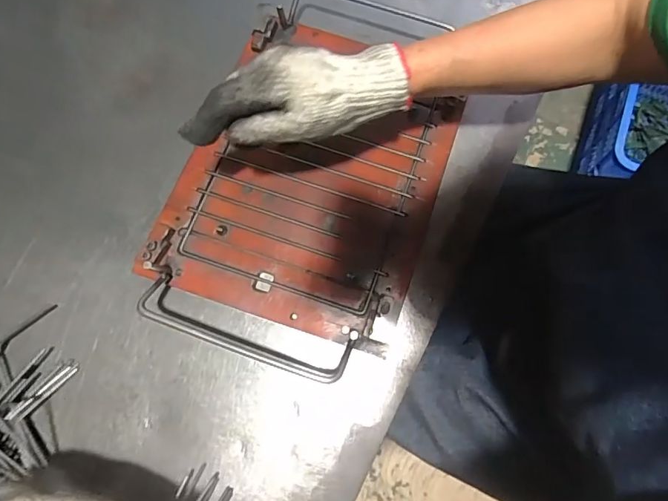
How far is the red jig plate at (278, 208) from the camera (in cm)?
44.9
